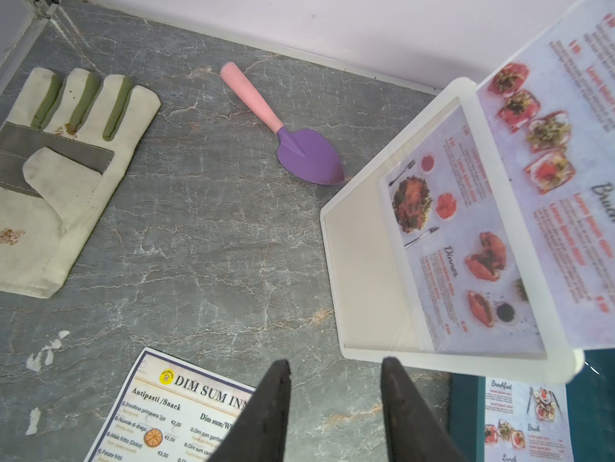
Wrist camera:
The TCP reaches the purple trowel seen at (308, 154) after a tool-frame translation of 0.03 m left, 0.01 m up and 0.30 m forward.
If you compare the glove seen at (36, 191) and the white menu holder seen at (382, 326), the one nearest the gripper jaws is the white menu holder.
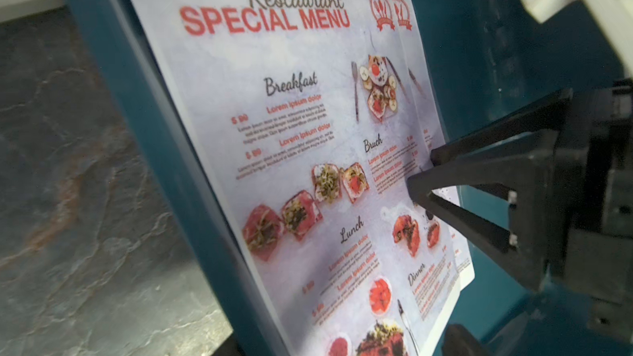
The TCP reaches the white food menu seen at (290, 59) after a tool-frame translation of 0.02 m left, 0.08 m up and 0.06 m forward.
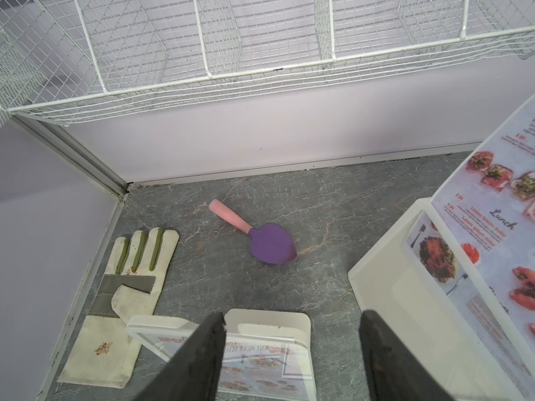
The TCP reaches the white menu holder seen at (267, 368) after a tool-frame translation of 0.02 m left, 0.15 m down and 0.06 m forward.
